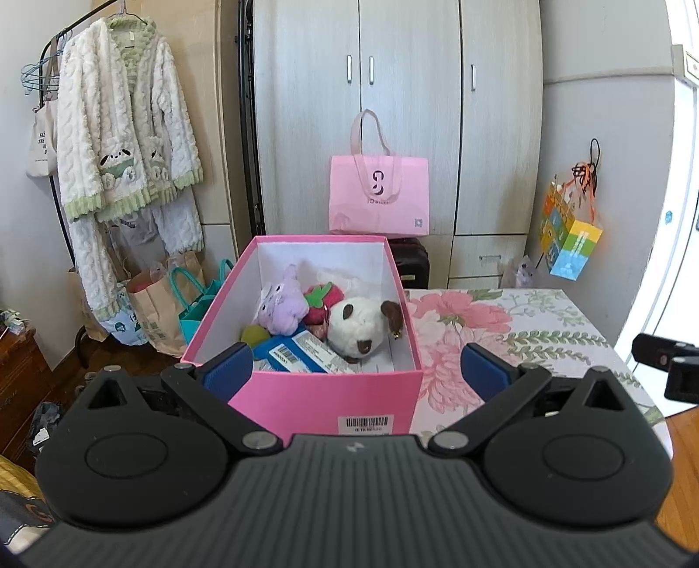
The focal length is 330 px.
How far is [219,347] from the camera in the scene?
1.072 ft

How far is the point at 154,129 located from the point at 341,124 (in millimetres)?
642

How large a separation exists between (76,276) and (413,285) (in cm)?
136.0

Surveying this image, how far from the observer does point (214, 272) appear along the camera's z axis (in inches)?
52.59

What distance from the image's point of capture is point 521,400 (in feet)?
0.23

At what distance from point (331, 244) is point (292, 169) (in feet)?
2.19

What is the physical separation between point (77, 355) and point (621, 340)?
2095 millimetres

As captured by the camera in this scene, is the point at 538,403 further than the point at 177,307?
No

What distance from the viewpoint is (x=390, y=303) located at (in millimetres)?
365

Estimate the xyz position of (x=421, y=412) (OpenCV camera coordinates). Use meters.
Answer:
(0.076, 0.155, 0.332)

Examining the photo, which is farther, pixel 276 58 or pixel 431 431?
pixel 276 58

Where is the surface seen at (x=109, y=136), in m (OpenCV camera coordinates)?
(-0.685, -0.379, 0.665)

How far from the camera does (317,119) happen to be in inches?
39.01

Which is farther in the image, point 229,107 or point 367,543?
point 229,107

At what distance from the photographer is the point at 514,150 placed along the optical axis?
1.06 metres

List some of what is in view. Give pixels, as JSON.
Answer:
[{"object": "clothes rack", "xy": [57, 206]}]

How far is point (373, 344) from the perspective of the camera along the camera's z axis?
37.5 centimetres

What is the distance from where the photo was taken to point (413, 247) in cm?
103.6
